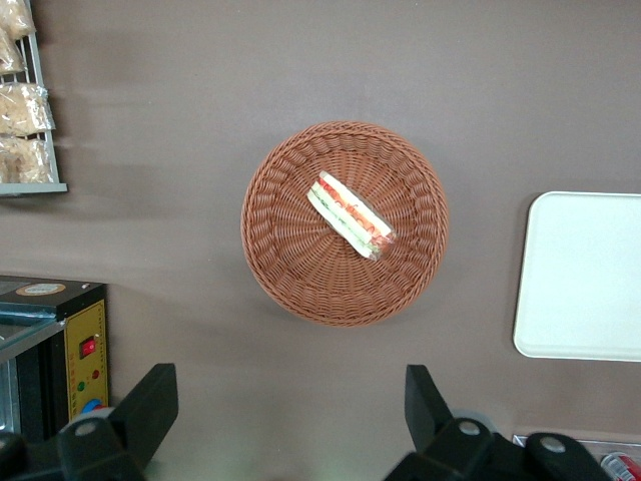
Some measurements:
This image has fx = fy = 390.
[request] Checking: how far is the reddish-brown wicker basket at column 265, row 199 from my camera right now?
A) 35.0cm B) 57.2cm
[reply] B
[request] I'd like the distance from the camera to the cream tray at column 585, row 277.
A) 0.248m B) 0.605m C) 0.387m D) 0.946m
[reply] B
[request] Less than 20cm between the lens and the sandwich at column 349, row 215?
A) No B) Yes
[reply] A
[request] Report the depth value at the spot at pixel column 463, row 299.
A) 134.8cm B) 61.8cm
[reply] B
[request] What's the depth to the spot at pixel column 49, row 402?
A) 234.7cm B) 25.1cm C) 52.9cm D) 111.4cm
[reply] C
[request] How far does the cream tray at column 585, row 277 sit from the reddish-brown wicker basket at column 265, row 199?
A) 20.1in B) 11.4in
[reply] A
